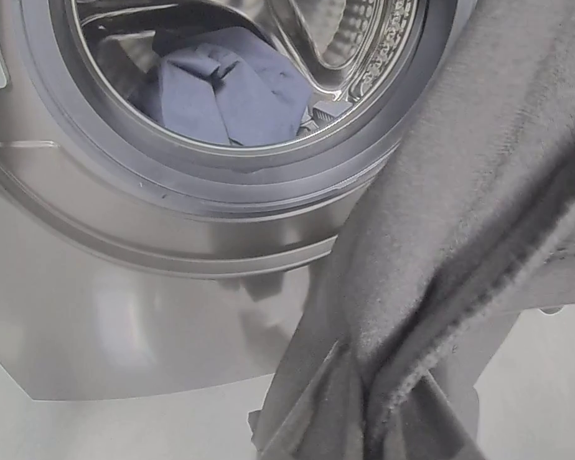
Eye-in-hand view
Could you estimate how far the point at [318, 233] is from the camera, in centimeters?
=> 31.0 centimeters
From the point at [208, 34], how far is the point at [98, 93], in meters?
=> 0.215 meters
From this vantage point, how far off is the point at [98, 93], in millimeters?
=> 219 millimeters
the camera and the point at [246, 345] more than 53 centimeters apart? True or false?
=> False
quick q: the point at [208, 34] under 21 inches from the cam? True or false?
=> True
